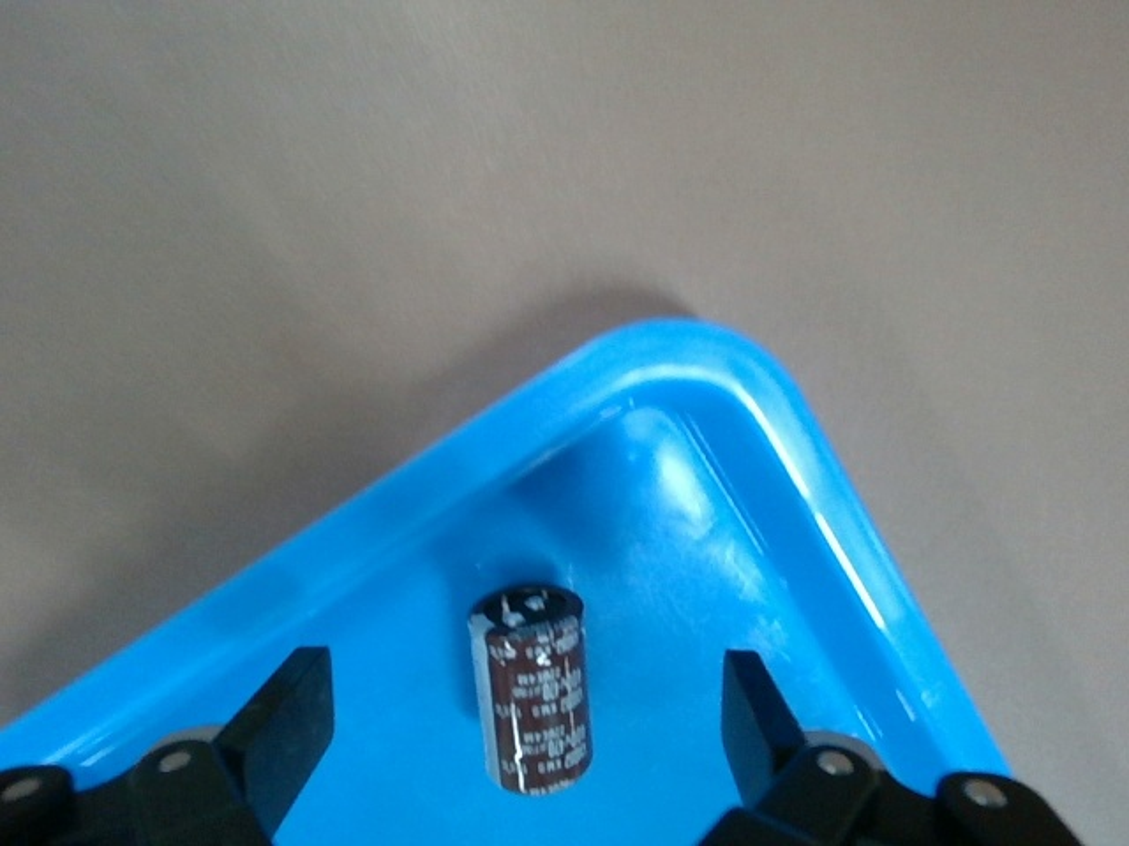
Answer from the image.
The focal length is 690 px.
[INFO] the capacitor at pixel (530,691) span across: 2.9 cm
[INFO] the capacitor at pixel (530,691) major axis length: 5.4 cm
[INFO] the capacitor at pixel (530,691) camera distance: 17.0 cm
